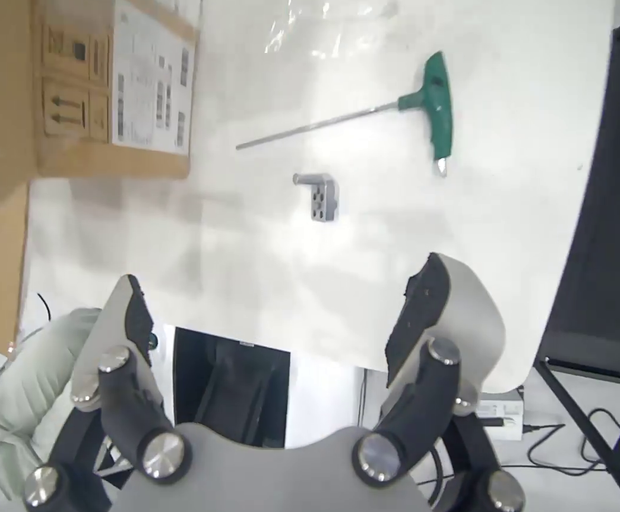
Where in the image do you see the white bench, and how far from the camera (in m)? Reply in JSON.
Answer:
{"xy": [261, 228], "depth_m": 0.293}

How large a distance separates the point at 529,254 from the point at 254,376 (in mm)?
559

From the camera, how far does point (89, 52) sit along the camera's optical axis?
0.515 feet

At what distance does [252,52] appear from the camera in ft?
0.830

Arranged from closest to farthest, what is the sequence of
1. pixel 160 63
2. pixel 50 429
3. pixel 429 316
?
pixel 429 316, pixel 160 63, pixel 50 429

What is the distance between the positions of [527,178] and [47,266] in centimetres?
59.9

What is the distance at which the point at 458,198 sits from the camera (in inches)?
9.64

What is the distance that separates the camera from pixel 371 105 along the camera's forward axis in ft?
0.797

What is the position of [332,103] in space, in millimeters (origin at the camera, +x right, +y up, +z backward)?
(18, 134, -250)

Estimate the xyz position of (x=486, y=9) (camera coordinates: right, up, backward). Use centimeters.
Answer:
(13.3, 18.4, -20.8)

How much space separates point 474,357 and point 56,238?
0.504 m

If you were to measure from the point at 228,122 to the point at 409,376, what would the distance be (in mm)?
279

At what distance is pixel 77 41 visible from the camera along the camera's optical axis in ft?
0.481

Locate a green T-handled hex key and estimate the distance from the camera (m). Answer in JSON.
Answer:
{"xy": [437, 106], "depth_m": 0.219}

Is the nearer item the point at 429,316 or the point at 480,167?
the point at 429,316

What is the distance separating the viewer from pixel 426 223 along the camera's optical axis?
0.256 meters

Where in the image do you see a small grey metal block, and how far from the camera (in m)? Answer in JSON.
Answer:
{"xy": [323, 196], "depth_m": 0.257}

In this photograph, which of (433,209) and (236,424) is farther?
(236,424)

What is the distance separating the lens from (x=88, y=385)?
0.071 m

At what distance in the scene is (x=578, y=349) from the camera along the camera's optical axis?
2.332 feet
